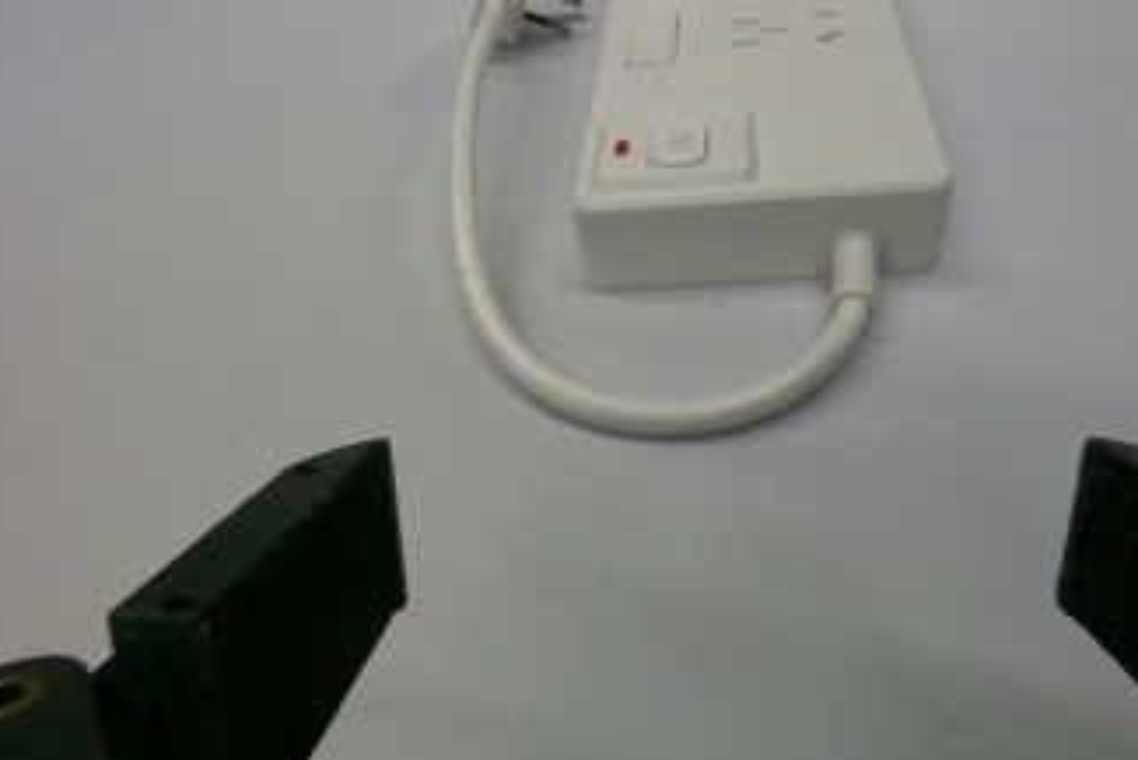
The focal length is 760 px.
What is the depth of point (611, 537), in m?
0.147
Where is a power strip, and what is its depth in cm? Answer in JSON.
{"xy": [761, 145], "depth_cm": 18.1}
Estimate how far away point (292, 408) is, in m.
0.178
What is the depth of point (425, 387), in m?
0.177
